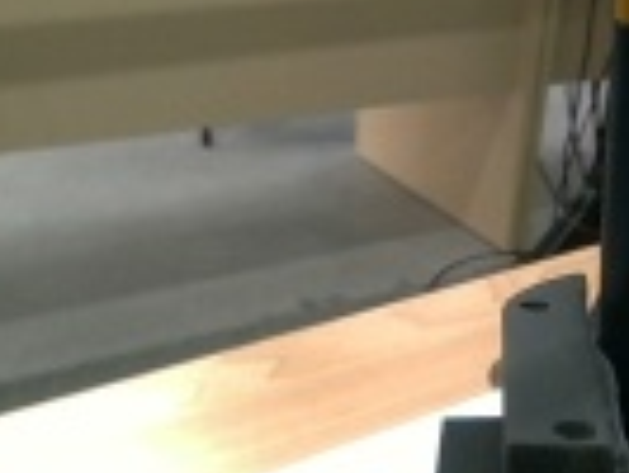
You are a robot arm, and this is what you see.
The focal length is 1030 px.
Q: Which is closer to the camera if you compare point column 290, row 44 and point column 361, row 153?
A: Point column 290, row 44, it seems.
Q: What's the range from the camera to point column 333, row 210 (m)?
A: Looks like 2.16 meters.
Q: What's the distance from my viewpoint to point column 290, row 63 (m)?
A: That's 1.63 meters.
Q: Tell me how far into the scene point column 191, row 87 sits, measured from the camera. I need it in m.
A: Close to 1.58 meters.
Q: Between point column 290, row 44 and point column 333, row 210, how far is it (m)?
A: roughly 0.59 meters
Q: In this picture, how far from the camera is point column 139, row 177 (m)?
A: About 2.29 meters from the camera.
Q: how far is point column 139, row 177 from point column 361, row 153 in real life
I need it in m.
A: Close to 0.50 meters.
Q: How far off is point column 125, row 257 from whoever took this picture (m)?
A: 1.97 meters from the camera.
